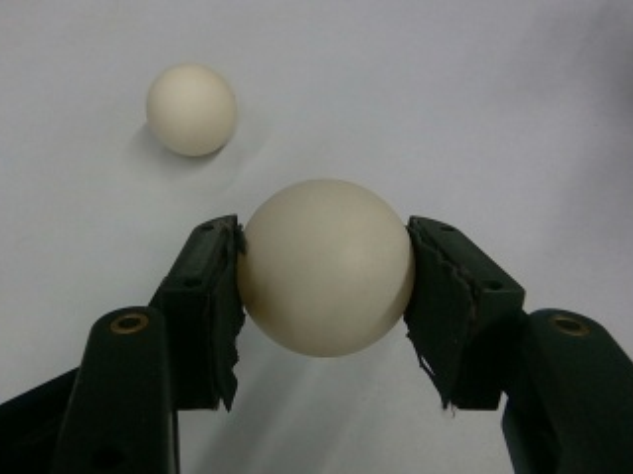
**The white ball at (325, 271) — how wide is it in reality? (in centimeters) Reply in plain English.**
Probably around 3.3 centimeters.

